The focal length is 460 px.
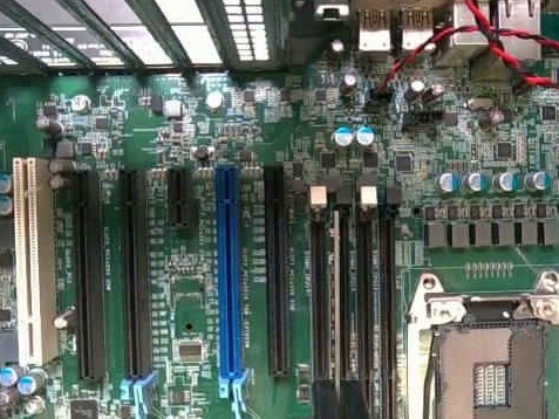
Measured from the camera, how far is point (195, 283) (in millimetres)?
205

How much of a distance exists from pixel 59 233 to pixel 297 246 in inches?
4.10

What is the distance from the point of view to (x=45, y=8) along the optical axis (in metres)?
0.149

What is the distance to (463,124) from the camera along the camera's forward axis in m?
0.204

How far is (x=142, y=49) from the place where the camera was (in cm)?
18.6

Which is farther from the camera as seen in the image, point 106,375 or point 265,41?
point 106,375

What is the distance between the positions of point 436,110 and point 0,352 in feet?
0.710

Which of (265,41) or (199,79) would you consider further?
(199,79)

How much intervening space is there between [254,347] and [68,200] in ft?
0.341

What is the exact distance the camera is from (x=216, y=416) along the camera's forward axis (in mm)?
204

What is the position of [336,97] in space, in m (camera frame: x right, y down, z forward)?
(0.026, -0.050, 0.205)

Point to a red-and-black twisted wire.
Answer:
(479, 18)

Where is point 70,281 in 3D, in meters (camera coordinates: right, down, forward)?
(-0.092, 0.032, 0.206)

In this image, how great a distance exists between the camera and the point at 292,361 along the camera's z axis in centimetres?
20.4

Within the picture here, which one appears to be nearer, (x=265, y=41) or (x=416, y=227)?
(x=265, y=41)

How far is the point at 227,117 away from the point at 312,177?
4.6 centimetres

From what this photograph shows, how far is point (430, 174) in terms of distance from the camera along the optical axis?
204mm

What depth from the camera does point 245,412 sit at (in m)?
0.203
